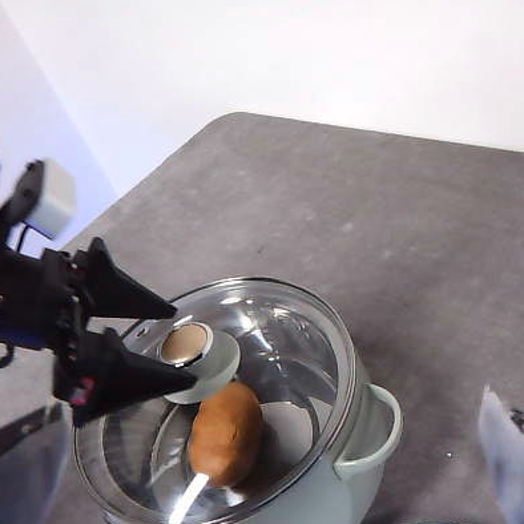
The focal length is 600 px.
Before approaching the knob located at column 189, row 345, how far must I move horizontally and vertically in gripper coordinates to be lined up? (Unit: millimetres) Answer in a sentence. Move 67 mm to the left and 122 mm down.
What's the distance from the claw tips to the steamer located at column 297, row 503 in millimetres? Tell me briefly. About 312 mm from the steamer located at column 297, row 503.
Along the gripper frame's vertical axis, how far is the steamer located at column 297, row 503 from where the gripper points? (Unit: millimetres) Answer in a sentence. Go 213 mm down.
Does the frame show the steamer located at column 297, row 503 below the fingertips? Yes.
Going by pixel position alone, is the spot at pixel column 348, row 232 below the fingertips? No.
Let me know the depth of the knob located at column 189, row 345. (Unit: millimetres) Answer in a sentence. Its depth is about 453 mm.
